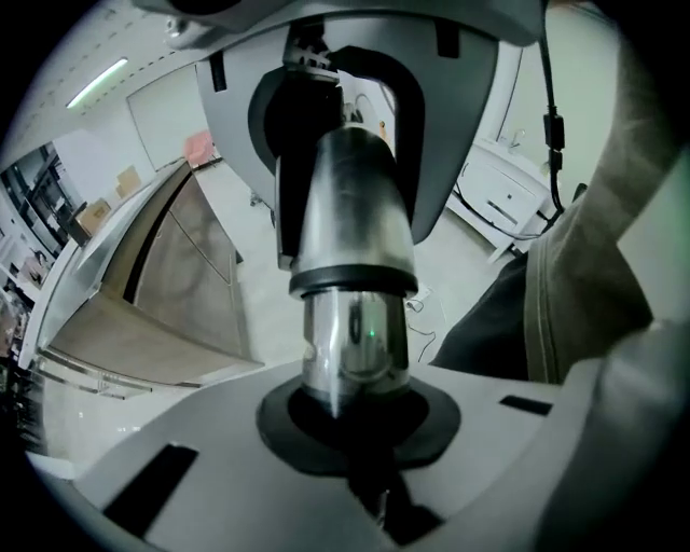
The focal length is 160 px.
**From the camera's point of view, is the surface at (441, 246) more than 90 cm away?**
yes

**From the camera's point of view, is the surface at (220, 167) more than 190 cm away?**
yes

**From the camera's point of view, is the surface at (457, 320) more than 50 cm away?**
yes

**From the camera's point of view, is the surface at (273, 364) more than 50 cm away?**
yes

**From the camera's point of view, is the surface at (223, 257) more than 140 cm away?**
no

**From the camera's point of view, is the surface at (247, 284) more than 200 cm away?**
no

